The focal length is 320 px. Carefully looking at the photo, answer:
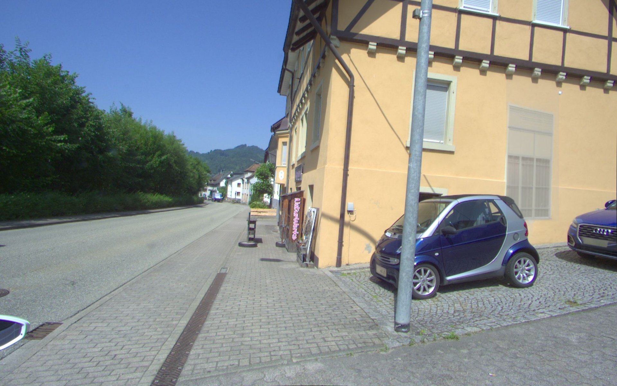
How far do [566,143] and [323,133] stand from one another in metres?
6.56

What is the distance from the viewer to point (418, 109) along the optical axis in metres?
3.57

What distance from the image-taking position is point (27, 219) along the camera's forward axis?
1428 centimetres

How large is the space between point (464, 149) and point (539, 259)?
343cm

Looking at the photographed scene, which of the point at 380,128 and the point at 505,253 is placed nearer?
the point at 505,253

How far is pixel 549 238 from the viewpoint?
8.38 m

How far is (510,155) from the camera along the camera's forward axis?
8.19 metres

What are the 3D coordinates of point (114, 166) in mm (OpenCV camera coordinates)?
(-16074, -2569, 26074)

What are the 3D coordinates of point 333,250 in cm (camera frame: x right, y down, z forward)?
(59, 117, 746)

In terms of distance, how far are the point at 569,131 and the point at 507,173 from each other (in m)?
2.18

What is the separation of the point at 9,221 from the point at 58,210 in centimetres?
434

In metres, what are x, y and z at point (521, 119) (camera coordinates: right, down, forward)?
(5.45, -1.96, 8.09)

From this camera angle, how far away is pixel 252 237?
40.3 ft

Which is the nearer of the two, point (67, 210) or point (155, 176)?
point (67, 210)

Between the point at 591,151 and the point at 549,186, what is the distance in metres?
1.72

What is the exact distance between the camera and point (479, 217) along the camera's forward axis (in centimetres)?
553

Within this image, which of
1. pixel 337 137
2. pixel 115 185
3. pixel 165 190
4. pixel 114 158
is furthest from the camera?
pixel 165 190

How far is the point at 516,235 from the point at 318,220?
4081 millimetres

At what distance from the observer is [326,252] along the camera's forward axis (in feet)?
24.4

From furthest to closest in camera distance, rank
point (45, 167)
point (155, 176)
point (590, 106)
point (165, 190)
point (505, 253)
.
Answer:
point (165, 190) > point (155, 176) > point (45, 167) > point (590, 106) > point (505, 253)

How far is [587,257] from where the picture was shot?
6.87 metres

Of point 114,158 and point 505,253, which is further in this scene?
point 114,158

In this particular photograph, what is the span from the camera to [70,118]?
18.5 meters
